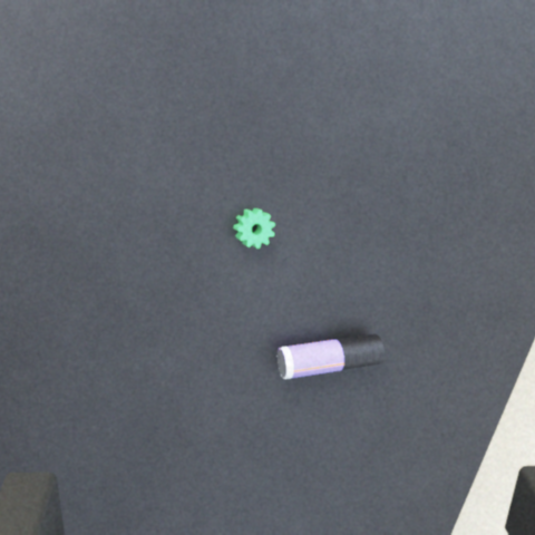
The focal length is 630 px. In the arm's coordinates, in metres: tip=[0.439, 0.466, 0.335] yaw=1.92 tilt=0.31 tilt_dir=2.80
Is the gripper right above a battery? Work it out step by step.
Battery: pixel (330, 356)
Going straight down, the gripper lands at: (149, 274)
Gap right in the picture ≈ 0.117 m
Gap up in the picture ≈ -0.058 m
Picture right, in the arm's axes = (cos(yaw), sin(yaw)) = (cos(1.92), sin(1.92)) = (-0.342, 0.940)
Picture up, in the arm's axes = (-sin(yaw), cos(yaw)) = (-0.940, -0.342)
Move = gap right * picture right + gap up * picture up = 0.117 * (-0.342, 0.940) + (-0.058) * (-0.940, -0.342) = (0.015, 0.130) m
Target = tip + move = (0.439, 0.466) + (0.015, 0.130) = (0.454, 0.596) m
Distance to move = sqrt(0.015^2 + 0.130^2) = 0.131 m
Lined up (within 0.02 m)? 0.131 >= 0.02, so no
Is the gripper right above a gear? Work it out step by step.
Gear: pixel (261, 229)
Going straight down, the gripper lands at: (149, 274)
Gap right in the picture ≈ 0.072 m
Gap up in the picture ≈ 0.028 m
Picture right, in the arm's axes = (cos(yaw), sin(yaw)) = (cos(1.92), sin(1.92)) = (-0.342, 0.940)
Picture up, in the arm's axes = (-sin(yaw), cos(yaw)) = (-0.940, -0.342)
Move = gap right * picture right + gap up * picture up = 0.072 * (-0.342, 0.940) + 0.028 * (-0.940, -0.342) = (-0.051, 0.058) m
Target = tip + move = (0.439, 0.466) + (-0.051, 0.058) = (0.388, 0.524) m
Distance to move = sqrt((-0.051)^2 + 0.058^2) = 0.077 m
Lined up (within 0.02 m)? 0.077 >= 0.02, so no
